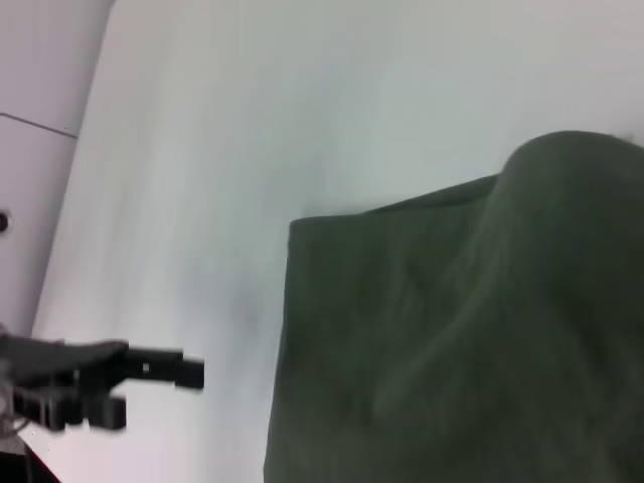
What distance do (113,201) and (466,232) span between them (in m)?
0.524

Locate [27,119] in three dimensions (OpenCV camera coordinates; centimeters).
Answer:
(-41.0, -16.9, 83.9)

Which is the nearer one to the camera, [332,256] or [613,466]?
[613,466]

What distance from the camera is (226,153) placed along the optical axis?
1.854ft

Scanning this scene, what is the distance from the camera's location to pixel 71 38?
2.807ft

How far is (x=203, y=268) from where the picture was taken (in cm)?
54.8

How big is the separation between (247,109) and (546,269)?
0.366 m

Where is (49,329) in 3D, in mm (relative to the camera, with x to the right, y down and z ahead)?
(-362, 113, 801)

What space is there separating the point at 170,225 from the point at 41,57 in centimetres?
39.5

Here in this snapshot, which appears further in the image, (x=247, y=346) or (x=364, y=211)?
(x=247, y=346)

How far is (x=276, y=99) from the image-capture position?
524 millimetres

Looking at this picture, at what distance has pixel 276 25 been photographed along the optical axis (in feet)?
1.792

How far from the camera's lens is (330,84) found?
476mm

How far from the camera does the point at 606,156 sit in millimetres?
258

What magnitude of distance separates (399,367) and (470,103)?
0.554ft

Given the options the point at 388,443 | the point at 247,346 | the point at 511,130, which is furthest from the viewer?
the point at 247,346

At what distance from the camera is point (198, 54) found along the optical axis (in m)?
0.642

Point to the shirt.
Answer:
(453, 343)
